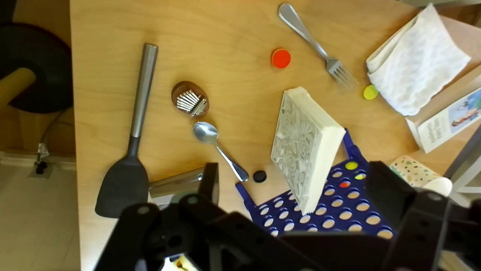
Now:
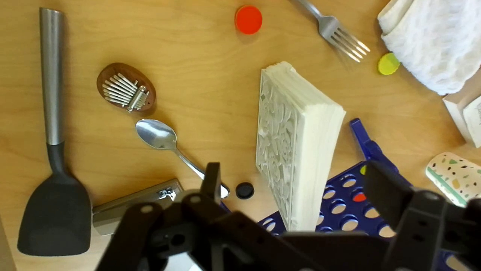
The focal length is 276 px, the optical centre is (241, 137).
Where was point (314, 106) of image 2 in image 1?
[329, 128]
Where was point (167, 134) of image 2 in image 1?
[213, 133]
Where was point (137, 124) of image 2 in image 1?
[194, 125]
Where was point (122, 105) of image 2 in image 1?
[187, 111]
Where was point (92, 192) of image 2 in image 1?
[150, 172]
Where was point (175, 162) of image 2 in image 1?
[214, 152]
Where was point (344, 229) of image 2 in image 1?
[333, 205]
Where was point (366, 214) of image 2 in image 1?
[349, 196]
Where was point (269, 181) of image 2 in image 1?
[283, 170]
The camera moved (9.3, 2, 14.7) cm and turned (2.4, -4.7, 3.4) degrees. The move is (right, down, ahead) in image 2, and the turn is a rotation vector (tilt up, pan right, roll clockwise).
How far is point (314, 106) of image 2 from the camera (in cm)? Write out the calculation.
Match in image 1: (329, 128)
Lens distortion: small
Corrected for the turn = (329, 128) rotated by (-2.4, 4.7, -3.4) degrees = (354, 133)
Parallax in x = 354 - 314 = 40 px
Pixels from centre = 354 - 241 = 113 px
Depth = (focal length × move right - pixels from centre × move ahead) / parallax = (276 × 9.3 - 113 × 14.7) / 40 = (2566.8 - 1661.1) / 40 = 905.7 / 40 = 22.6 cm
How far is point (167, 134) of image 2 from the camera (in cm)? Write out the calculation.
Match in image 1: (213, 133)
Lens distortion: small
Corrected for the turn = (213, 133) rotated by (-2.4, 4.7, -3.4) degrees = (236, 146)
Parallax in x = 236 - 167 = 69 px
Pixels from centre = 236 - 241 = -5 px
Depth = (focal length × move right - pixels from centre × move ahead) / parallax = (276 × 9.3 - (-5) × 14.7) / 69 = (2566.8 - (-73.5)) / 69 = 2640.3 / 69 = 38.3 cm
